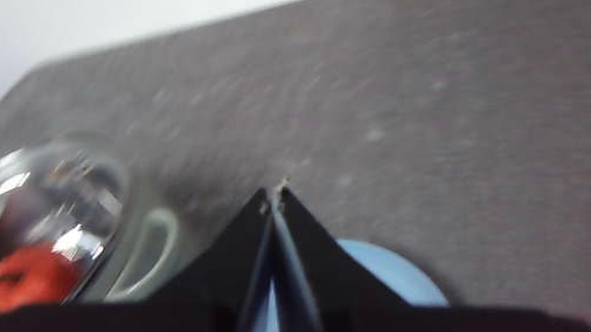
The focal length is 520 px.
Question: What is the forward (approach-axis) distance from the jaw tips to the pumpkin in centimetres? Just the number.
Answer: 20.7

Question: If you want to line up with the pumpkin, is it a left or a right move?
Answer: left

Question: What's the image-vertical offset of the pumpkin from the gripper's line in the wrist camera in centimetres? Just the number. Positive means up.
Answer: -19.8

